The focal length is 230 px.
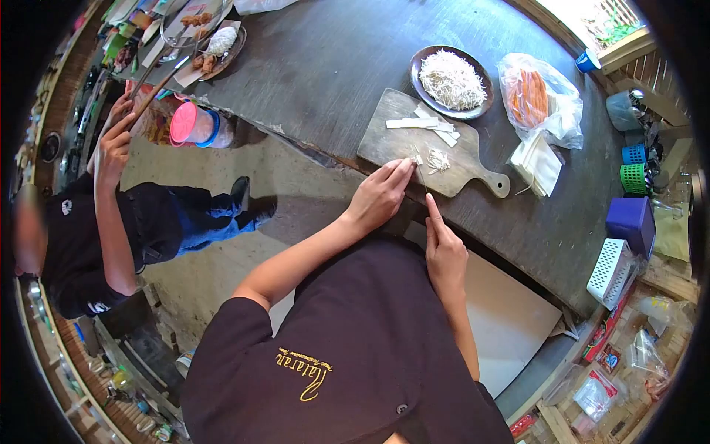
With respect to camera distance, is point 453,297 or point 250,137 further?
point 250,137

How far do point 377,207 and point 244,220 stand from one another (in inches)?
50.37

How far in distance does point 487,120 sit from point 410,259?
1.129 ft

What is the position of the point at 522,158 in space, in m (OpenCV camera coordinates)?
(0.343, -0.145, 0.369)

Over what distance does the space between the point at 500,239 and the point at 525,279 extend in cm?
25.7

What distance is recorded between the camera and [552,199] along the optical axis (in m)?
0.404

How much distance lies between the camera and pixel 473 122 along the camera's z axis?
0.401 meters

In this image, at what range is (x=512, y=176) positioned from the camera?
40.9 cm

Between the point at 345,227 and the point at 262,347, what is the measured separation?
250 mm

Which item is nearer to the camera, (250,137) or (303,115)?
(303,115)

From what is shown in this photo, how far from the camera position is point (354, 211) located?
0.412 meters

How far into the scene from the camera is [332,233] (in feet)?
1.338

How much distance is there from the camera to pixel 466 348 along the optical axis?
0.335 m

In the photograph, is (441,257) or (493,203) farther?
(493,203)

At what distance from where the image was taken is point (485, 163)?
417 millimetres

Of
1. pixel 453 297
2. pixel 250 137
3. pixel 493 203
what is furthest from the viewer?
pixel 250 137

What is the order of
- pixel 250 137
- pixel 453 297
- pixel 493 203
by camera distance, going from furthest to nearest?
pixel 250 137 > pixel 493 203 > pixel 453 297

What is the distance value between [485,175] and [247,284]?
0.505 m

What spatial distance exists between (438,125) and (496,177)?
0.160 meters

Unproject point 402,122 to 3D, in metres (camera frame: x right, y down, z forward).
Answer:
(0.085, -0.203, 0.400)

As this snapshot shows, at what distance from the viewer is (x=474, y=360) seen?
1.140 ft

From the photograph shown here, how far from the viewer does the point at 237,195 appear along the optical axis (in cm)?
139.9

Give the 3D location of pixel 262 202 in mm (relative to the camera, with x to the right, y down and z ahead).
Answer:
(-644, -172, 1432)
